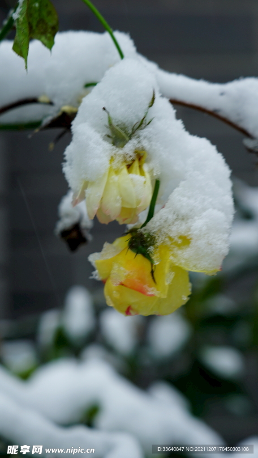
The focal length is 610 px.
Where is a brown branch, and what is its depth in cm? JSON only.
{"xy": [212, 114], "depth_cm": 44.1}
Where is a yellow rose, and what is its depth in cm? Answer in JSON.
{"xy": [140, 280], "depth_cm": 35.2}
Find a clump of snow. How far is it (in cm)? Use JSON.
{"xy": [163, 161], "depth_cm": 35.2}
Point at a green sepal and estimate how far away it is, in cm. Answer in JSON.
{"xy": [142, 246], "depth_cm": 36.5}
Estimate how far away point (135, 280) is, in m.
0.350
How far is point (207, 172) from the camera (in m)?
0.385
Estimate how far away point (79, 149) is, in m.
0.351
